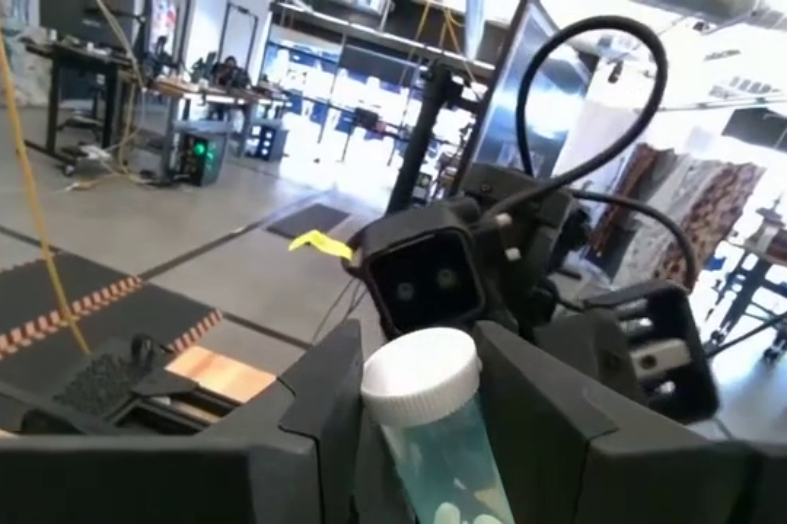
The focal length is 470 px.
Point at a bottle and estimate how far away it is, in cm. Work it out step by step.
Position in the image: (421, 370)
Endpoints: (387, 443), (482, 423)
Span in pixels = √((482 − 387)² + (443 − 423)²) = 97 px
Actual span ≈ 1.9 cm
Depth = focal length × actual span / span in pixels = 470 × 1.9 / 97 = 9.2 cm
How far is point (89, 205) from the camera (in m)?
3.31
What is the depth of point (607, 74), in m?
5.06
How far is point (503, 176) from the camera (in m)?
0.26
